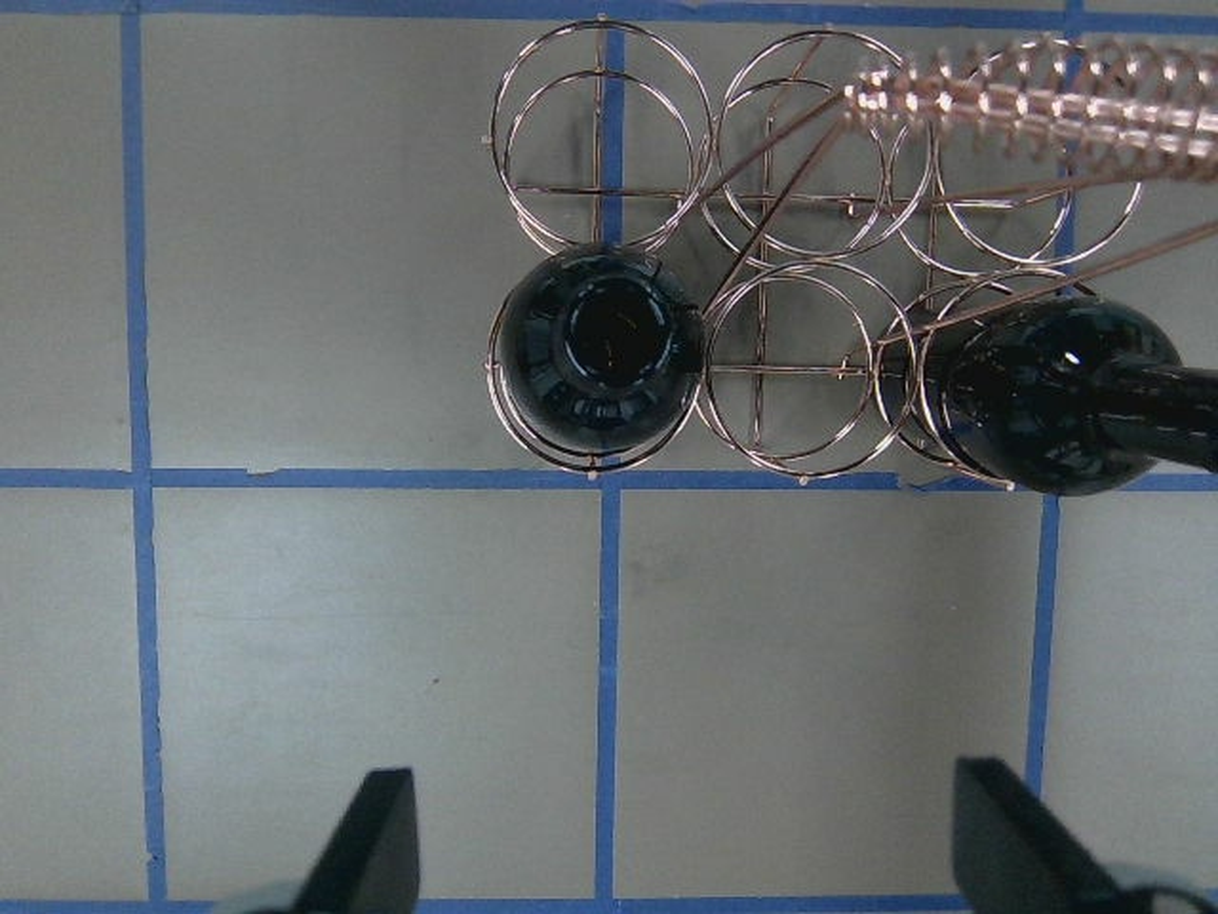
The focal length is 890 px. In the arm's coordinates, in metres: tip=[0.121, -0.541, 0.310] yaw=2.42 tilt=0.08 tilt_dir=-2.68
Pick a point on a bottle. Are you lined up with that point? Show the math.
Bottle: at (598, 324)
Where the gripper would land: (619, 546)
Gap right in the image ~ -0.012 m
Gap up in the image ~ 0.096 m
Image right, in the arm's axes = (cos(yaw), sin(yaw)) = (cos(2.42), sin(2.42)) = (-0.751, 0.661)
Image up, in the arm's axes = (-sin(yaw), cos(yaw)) = (-0.661, -0.751)
Move = gap right * image right + gap up * image up = -0.012 * (-0.751, 0.661) + 0.096 * (-0.661, -0.751) = (-0.054, -0.080) m
Goal = tip + move = (0.121, -0.541) + (-0.054, -0.080) = (0.067, -0.621) m
Length of the move = sqrt((-0.054)**2 + (-0.080)**2) = 0.097 m
Lined up (within 0.02 m)? 0.097 >= 0.02, so no
